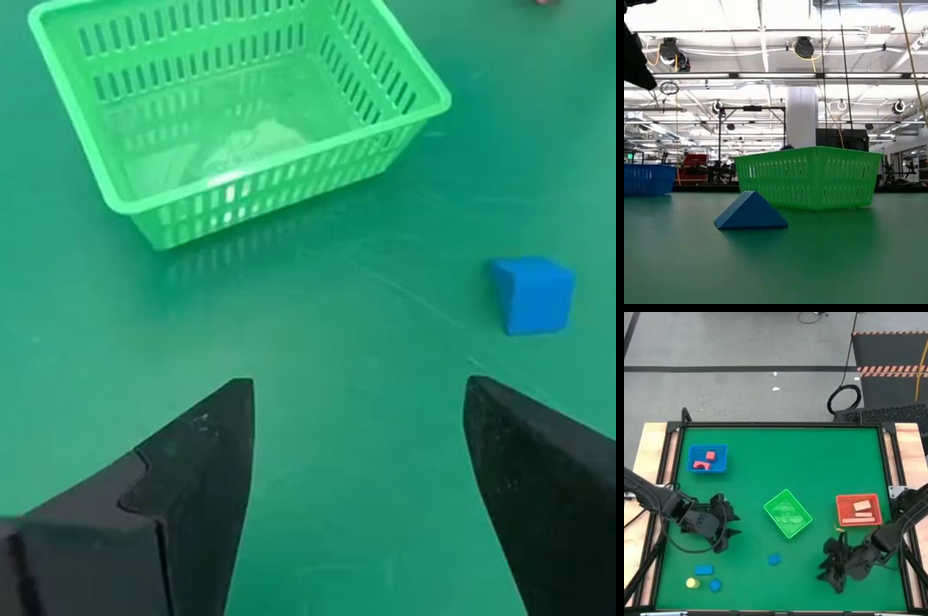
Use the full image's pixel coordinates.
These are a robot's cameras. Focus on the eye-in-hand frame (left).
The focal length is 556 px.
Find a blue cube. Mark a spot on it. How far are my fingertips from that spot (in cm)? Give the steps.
Where the fingertips would meet: at (358, 410), depth ≈ 11.0 cm
Blue cube: at (534, 292), depth ≈ 25.1 cm
Forward = object depth − fingertip depth = 25.1 − 11.0 = 14.1 cm
Right of the fingertips ≈ 9.3 cm
Down from the fingertips ≈ -2.9 cm
Distance = √(forward² + right² + down²) = √(14.1² + 9.3² + (-2.9)²) = 17.1 cm
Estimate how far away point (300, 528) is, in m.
0.212
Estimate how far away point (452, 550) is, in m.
0.215
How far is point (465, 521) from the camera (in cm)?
22.0
